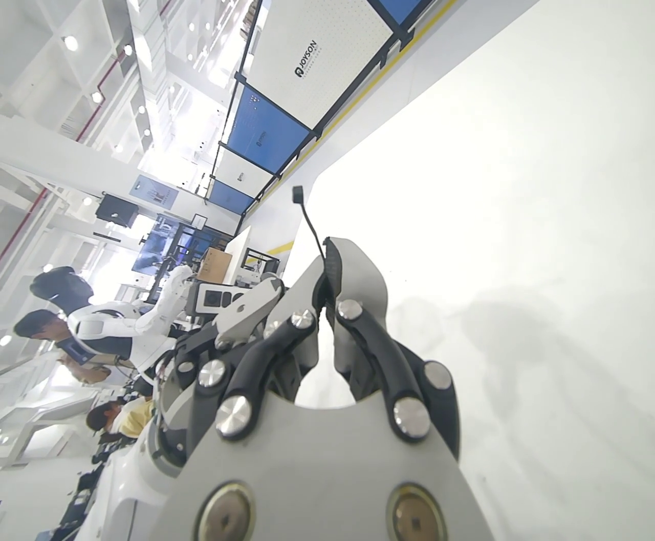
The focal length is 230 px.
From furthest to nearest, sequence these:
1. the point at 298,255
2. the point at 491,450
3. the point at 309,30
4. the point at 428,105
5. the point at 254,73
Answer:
1. the point at 254,73
2. the point at 309,30
3. the point at 298,255
4. the point at 428,105
5. the point at 491,450

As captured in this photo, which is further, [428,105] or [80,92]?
[80,92]

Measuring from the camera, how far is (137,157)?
418.9 centimetres

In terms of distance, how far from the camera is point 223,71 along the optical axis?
4.05 meters

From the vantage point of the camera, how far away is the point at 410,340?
232 mm

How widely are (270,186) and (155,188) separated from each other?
1794 mm

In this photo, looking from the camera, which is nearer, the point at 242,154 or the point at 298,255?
the point at 298,255

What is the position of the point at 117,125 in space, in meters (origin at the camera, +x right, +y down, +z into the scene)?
(-3.985, -2.228, 3.984)

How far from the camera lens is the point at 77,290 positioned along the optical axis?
3.936ft

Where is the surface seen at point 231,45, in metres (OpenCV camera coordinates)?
(-1.948, -3.557, 3.907)

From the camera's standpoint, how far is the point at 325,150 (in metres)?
2.59

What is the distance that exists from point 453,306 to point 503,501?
12.4 centimetres

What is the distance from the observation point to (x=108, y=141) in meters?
3.88

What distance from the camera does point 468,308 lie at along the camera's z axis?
195 mm

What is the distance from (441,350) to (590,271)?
0.386 ft

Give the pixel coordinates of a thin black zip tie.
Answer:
[310,224]

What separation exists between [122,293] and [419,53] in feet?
17.06

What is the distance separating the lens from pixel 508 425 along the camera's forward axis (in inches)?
5.92
